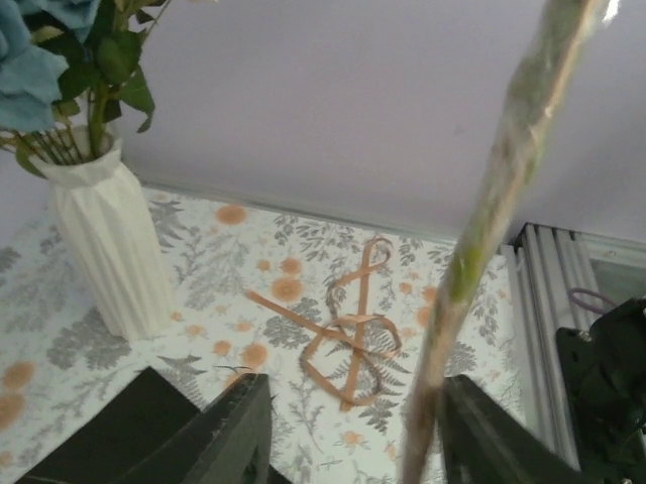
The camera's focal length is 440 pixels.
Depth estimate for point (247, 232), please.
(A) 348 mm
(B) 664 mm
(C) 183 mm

(B)

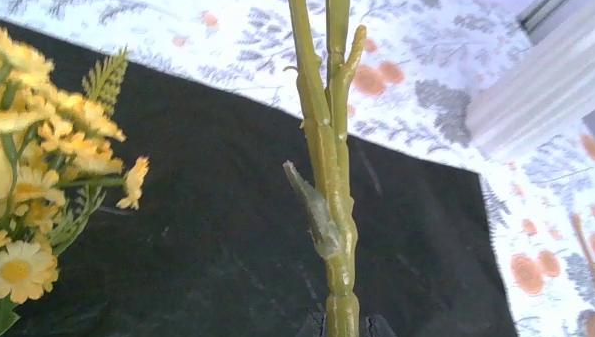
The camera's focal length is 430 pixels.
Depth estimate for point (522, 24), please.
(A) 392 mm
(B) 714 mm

(B)

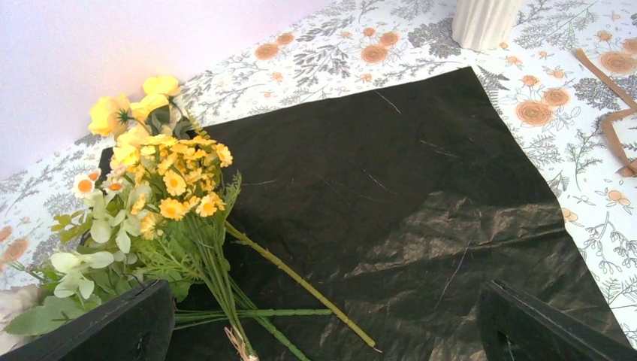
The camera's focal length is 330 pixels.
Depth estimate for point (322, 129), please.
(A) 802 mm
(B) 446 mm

(B)

